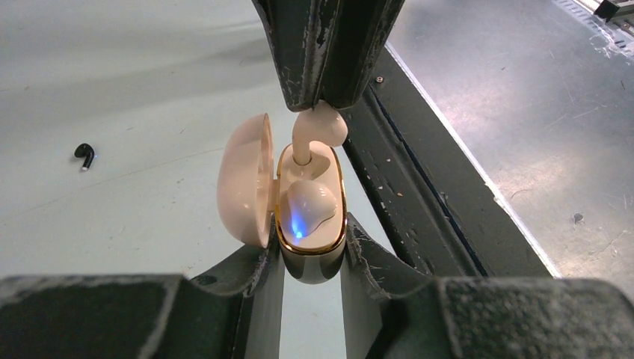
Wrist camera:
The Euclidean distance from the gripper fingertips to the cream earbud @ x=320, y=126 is 2 in.
